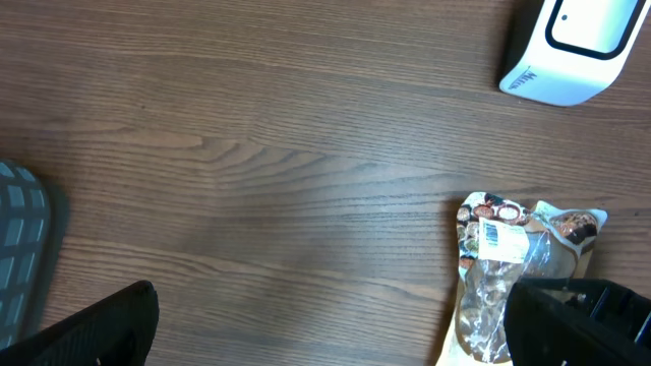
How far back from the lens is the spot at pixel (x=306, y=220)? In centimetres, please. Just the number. 34.7
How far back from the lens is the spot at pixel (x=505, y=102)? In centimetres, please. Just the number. 36.0
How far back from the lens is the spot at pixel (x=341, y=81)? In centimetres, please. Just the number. 36.0
